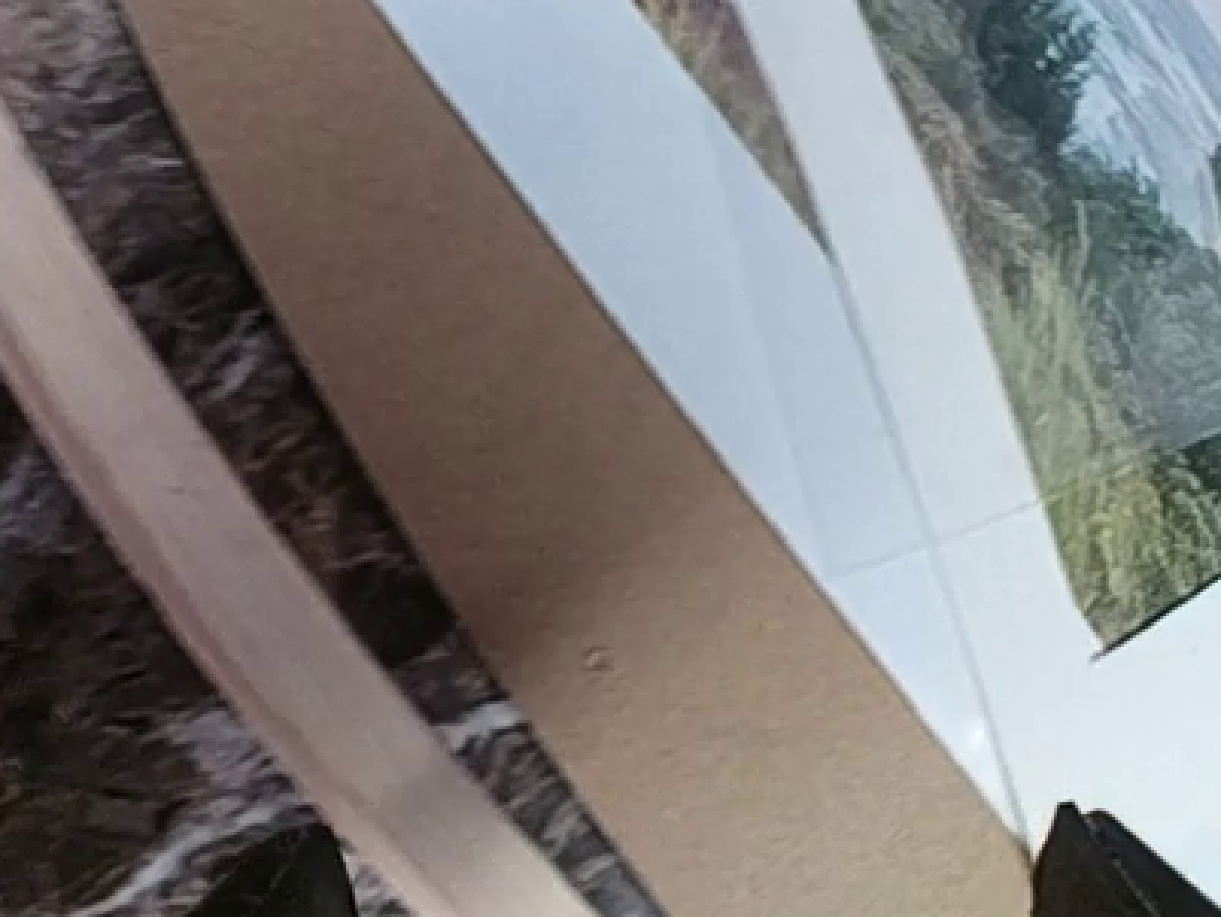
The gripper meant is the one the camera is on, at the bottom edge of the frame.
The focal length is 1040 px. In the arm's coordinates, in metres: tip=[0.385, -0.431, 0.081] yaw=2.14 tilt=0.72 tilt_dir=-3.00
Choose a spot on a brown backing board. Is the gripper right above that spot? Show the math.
Brown backing board: pixel (736, 739)
Going straight down, the gripper lands at: (559, 774)
Gap right in the picture ≈ 0.029 m
Gap up in the picture ≈ 0.004 m
Picture right, in the arm's axes = (cos(yaw), sin(yaw)) = (cos(2.14), sin(2.14)) = (-0.539, 0.842)
Picture up, in the arm's axes = (-sin(yaw), cos(yaw)) = (-0.842, -0.539)
Move = gap right × picture right + gap up × picture up = 0.029 × (-0.539, 0.842) + 0.004 × (-0.842, -0.539) = (-0.019, 0.022) m
New position = tip + move = (0.385, -0.431) + (-0.019, 0.022) = (0.366, -0.409) m
Distance to move = √((-0.019)² + 0.022²) = 0.029 m
Lined up (within 0.02 m)? 0.029 ≥ 0.02, so no
